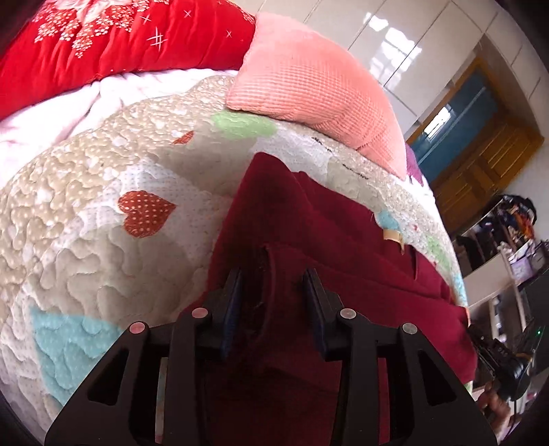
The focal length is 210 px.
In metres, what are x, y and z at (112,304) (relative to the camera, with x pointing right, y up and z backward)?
(-0.094, -0.046, -0.093)

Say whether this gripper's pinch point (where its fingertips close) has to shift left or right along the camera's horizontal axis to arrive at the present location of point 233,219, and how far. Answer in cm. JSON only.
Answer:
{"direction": "left", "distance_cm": 2.5}

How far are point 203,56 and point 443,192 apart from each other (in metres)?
2.920

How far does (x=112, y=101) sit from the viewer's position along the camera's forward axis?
0.599 feet

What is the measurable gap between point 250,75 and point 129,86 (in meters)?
0.190

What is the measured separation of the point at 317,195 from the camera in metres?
0.213

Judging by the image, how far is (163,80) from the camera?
278mm

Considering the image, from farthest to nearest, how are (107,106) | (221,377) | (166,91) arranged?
1. (166,91)
2. (107,106)
3. (221,377)

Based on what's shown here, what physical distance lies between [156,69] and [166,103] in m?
0.152

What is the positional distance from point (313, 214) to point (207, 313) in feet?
0.425

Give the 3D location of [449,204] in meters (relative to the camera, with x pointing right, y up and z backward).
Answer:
(2.152, 0.267, -1.882)

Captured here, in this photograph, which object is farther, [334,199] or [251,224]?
[334,199]

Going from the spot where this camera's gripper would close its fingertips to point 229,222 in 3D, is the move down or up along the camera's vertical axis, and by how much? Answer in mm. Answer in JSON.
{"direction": "up", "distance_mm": 38}

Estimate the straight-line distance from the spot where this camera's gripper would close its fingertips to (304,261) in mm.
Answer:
26

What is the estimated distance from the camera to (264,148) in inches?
9.66

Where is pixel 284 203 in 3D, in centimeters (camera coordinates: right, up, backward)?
(1.0, 1.7, -16.0)

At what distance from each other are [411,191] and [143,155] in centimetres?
57.1

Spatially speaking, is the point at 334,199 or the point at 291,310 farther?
the point at 334,199

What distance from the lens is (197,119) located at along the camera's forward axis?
232mm

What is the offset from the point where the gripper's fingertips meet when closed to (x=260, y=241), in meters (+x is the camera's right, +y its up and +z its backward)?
(-0.007, 0.025, -0.011)

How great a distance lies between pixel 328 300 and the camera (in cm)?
9.1

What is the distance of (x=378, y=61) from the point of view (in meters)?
1.144

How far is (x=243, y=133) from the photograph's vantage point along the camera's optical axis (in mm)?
245

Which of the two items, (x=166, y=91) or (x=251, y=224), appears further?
(x=166, y=91)

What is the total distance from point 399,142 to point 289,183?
0.347m

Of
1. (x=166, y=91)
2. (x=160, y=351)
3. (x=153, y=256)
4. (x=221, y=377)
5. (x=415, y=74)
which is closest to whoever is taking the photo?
(x=160, y=351)

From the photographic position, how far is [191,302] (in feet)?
0.389
